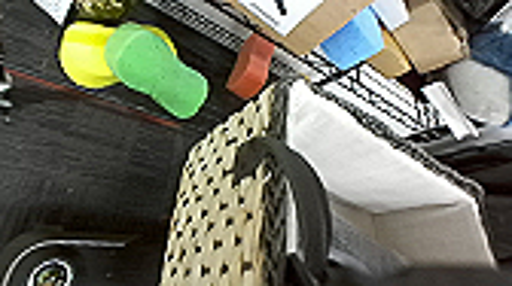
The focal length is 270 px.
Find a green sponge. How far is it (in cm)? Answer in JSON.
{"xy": [144, 65], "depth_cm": 52.2}
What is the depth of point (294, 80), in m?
0.24
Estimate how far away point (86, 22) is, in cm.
56.7
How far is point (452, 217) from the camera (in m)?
0.40
